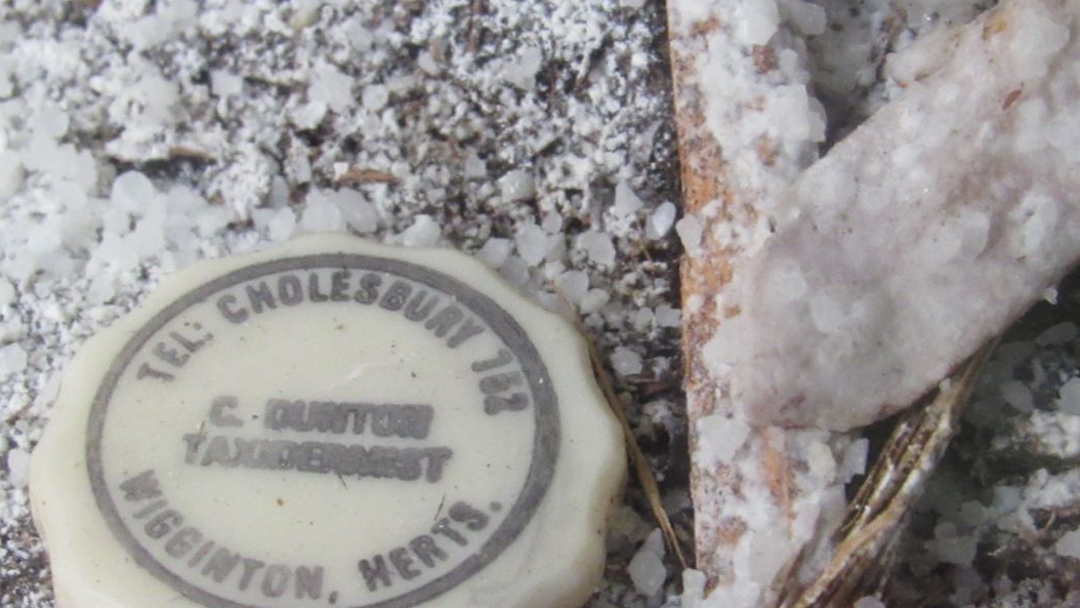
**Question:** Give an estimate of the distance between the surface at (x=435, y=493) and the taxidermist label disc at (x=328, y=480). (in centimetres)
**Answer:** The actual distance between the surface at (x=435, y=493) and the taxidermist label disc at (x=328, y=480) is close to 0.5 centimetres.

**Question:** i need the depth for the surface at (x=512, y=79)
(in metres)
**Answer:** From the viewpoint of this photo, the surface at (x=512, y=79) is 0.142 metres away.

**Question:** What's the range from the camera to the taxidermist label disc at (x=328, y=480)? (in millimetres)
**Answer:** The taxidermist label disc at (x=328, y=480) is at a depth of 129 millimetres.

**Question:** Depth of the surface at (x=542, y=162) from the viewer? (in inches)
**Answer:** The surface at (x=542, y=162) sits 5.5 inches from the camera.

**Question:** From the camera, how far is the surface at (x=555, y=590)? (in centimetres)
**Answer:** Measured from the camera, the surface at (x=555, y=590) is 12.6 centimetres away.

